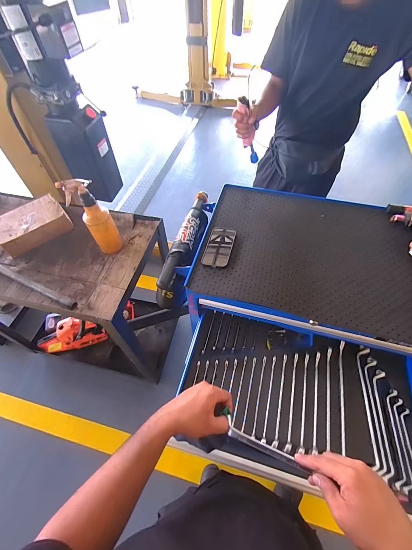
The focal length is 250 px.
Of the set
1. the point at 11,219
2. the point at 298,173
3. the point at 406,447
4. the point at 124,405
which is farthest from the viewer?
the point at 124,405

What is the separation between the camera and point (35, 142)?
3.838 ft

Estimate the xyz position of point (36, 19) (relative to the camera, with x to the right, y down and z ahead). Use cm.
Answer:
(-55.6, -83.6, 83.2)

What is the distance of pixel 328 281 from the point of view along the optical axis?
66.9 centimetres

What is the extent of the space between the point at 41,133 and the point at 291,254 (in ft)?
4.041

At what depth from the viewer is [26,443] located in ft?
4.166

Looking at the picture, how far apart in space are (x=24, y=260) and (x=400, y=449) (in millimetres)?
1271

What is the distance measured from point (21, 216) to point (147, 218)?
47.3 cm

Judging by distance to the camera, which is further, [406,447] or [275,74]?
[275,74]

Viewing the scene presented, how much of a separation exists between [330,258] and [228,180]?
2.100 meters

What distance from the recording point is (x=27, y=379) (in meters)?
1.531

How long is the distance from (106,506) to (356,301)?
2.104 ft

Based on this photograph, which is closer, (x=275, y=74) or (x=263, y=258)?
(x=263, y=258)

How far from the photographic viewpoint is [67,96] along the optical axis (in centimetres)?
102.8

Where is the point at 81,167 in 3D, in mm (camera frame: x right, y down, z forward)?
(-597, -516, 1219)

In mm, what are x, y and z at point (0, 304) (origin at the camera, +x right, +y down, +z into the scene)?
(-1326, 191, 1639)

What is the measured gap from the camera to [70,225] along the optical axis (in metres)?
1.012

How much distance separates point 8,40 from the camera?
883 millimetres

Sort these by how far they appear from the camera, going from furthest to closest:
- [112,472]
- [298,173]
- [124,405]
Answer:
[124,405], [298,173], [112,472]

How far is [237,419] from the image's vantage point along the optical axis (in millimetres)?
630

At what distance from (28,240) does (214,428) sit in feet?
3.049

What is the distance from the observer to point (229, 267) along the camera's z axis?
2.276 feet

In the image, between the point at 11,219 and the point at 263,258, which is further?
the point at 11,219
